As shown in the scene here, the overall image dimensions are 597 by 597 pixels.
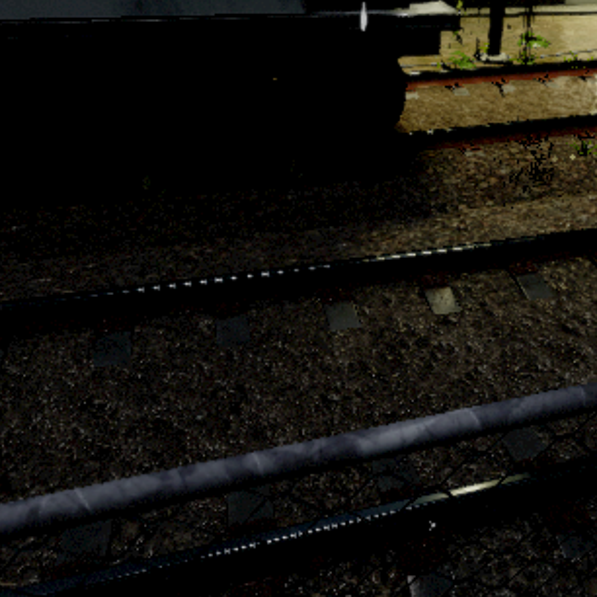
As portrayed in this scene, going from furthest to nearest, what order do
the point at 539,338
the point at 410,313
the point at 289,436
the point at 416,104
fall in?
the point at 416,104
the point at 410,313
the point at 539,338
the point at 289,436

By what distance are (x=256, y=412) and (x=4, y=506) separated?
9.60 ft

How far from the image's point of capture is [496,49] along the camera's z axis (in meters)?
9.91

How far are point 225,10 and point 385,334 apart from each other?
2.99 metres

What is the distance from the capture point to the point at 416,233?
527 cm

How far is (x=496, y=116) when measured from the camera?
738 centimetres

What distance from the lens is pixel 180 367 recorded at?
402cm

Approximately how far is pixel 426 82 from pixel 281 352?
565 cm

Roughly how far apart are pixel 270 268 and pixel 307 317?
17.2 inches

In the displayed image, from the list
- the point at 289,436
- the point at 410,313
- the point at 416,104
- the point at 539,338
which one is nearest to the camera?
the point at 289,436

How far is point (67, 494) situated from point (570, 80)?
9.39 metres

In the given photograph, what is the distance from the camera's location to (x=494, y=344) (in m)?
3.91

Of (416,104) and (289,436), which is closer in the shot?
(289,436)

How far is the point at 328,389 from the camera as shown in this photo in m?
3.73

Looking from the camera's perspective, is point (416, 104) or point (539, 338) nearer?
point (539, 338)

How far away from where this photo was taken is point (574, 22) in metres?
12.4

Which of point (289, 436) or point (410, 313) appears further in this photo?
point (410, 313)

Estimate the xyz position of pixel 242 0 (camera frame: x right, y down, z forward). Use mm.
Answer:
(-395, -2375, 5253)

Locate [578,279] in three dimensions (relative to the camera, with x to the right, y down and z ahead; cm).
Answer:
(212, -14, 442)

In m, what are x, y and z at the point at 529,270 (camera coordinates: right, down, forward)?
(1.74, -0.21, 4.46)

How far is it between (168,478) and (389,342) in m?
3.37

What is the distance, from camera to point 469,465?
3.13m

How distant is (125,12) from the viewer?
5195 millimetres
